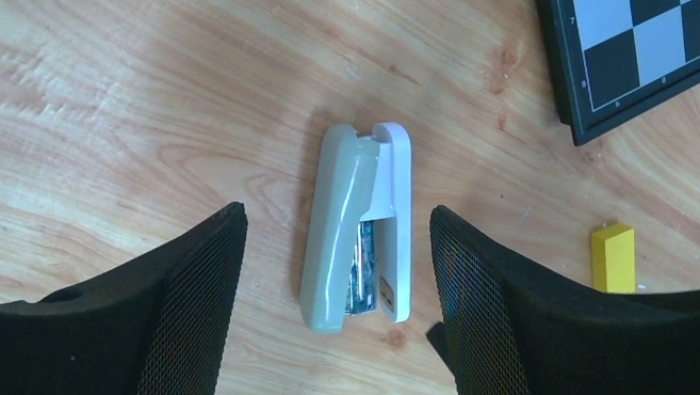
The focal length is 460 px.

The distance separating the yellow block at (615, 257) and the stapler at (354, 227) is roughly 20 cm.
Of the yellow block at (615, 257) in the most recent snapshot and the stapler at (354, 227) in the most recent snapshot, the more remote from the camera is the yellow block.
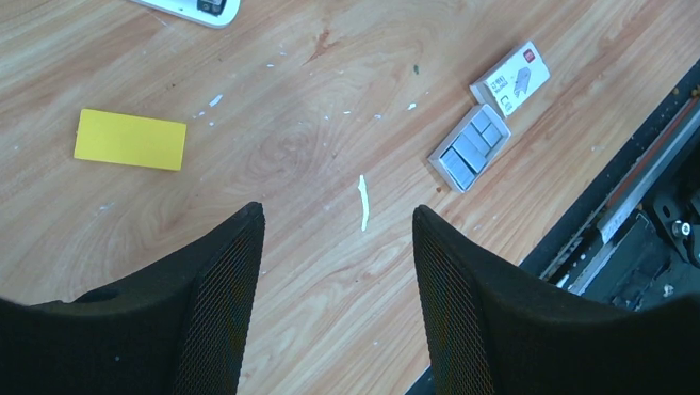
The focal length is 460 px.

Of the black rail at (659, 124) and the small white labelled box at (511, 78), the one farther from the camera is the black rail.
